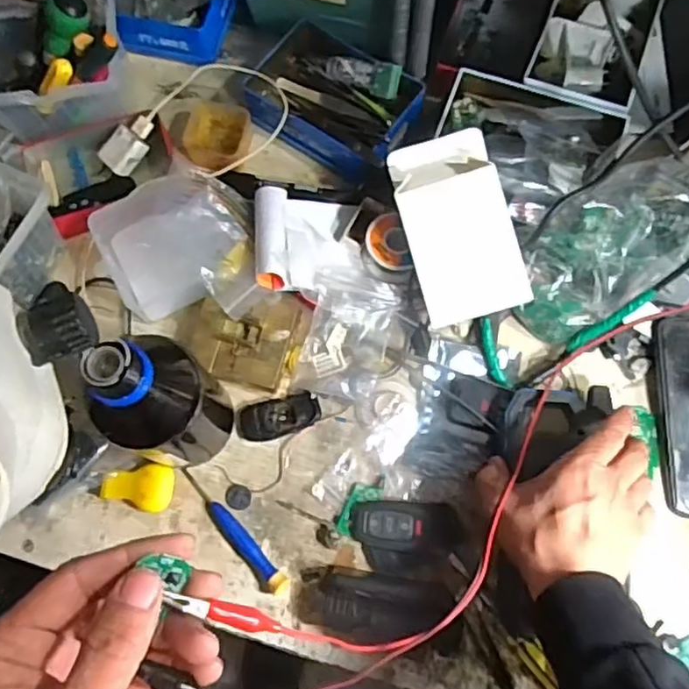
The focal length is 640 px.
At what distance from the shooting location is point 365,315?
53.6cm

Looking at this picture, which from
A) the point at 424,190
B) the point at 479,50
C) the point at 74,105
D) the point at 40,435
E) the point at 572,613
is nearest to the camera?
the point at 40,435

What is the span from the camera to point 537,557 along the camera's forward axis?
1.319ft

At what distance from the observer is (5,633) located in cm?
22.3

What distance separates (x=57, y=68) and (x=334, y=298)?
0.967 feet

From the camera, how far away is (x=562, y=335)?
0.534 m

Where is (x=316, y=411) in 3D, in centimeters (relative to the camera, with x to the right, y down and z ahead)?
(-2.4, 5.6, 53.4)

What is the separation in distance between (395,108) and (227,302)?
25.0cm

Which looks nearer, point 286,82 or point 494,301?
point 494,301

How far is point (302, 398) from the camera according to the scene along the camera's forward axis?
1.752 ft

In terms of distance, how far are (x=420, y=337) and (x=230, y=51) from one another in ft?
1.190

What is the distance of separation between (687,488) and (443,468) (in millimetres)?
191

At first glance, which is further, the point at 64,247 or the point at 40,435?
the point at 64,247

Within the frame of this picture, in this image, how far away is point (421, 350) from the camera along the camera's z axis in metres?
0.544

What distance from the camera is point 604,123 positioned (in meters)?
0.558

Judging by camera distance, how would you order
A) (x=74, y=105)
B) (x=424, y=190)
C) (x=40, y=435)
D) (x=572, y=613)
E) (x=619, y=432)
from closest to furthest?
(x=40, y=435)
(x=572, y=613)
(x=619, y=432)
(x=424, y=190)
(x=74, y=105)

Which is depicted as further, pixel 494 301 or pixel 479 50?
pixel 479 50

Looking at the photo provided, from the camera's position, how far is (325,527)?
1.685 feet

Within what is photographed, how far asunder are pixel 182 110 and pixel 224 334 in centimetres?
24.6

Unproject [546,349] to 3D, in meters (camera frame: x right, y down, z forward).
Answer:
(0.173, 0.004, 0.544)

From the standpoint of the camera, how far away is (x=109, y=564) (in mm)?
246

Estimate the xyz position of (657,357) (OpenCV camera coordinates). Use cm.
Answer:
(25.6, 1.0, 52.0)

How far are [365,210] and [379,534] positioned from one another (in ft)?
0.899
